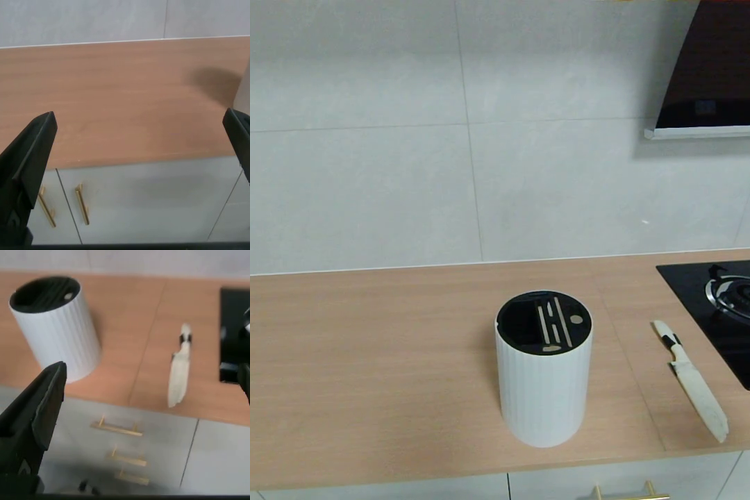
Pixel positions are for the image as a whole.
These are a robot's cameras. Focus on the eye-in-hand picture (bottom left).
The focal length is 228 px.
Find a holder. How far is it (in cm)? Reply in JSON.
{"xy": [57, 326], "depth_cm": 43.6}
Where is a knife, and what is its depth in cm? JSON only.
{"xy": [180, 368], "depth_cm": 55.8}
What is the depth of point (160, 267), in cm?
87.6
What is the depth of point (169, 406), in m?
0.51
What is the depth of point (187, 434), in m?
0.64
